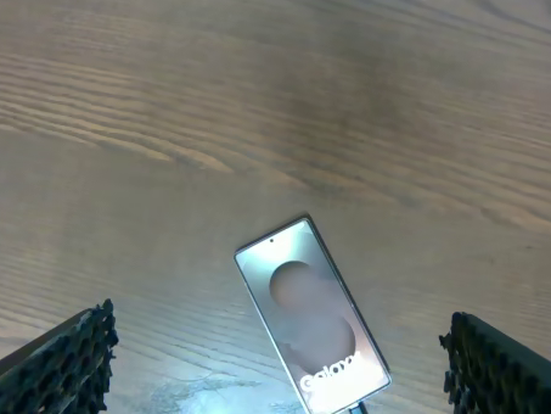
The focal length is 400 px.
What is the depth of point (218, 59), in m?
0.407
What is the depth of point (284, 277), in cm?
35.9
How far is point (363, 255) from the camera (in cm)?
37.0
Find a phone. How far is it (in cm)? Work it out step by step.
Pixel: (310, 317)
Edges: (272, 344), (354, 302)
Apparent size = √((354 - 272)² + (344 - 302)²) = 92 px
True size ≈ 8.1 cm
Distance from the camera = focal length · true size / apparent size = 400 · 8.1 / 92 = 35.2 cm
